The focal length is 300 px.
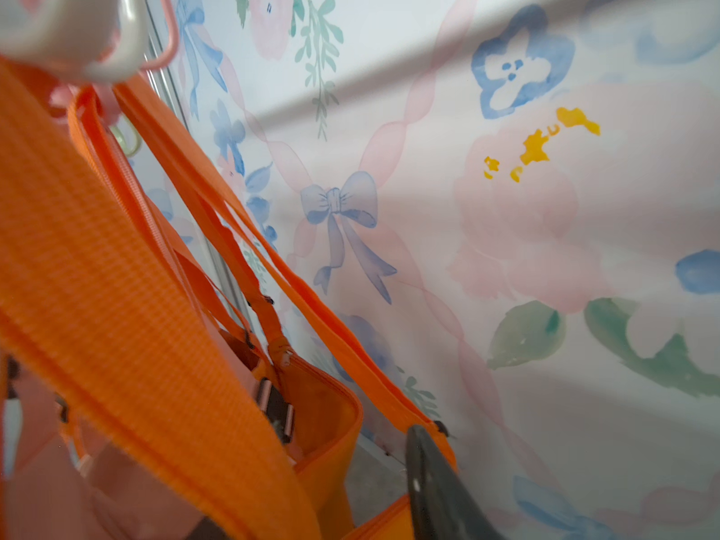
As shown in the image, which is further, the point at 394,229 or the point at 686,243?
the point at 394,229

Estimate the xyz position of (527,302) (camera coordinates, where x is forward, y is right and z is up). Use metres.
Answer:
(0.264, 0.143, -0.026)

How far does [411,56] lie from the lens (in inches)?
10.27

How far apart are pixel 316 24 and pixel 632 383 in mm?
414

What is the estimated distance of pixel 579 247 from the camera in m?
0.23

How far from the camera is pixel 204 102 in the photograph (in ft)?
1.74

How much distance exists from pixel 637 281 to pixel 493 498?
0.30m

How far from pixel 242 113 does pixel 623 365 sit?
0.53m

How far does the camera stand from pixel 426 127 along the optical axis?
27.3 centimetres

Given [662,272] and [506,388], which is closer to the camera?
[662,272]

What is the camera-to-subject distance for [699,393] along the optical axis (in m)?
0.21

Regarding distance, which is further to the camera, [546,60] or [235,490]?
[546,60]

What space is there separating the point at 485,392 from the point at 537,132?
23.7cm

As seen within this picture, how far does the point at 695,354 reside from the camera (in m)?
0.20

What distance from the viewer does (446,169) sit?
0.898ft

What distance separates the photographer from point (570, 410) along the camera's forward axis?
270 millimetres

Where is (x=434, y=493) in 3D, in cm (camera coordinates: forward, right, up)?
(6.6, 1.6, -4.5)
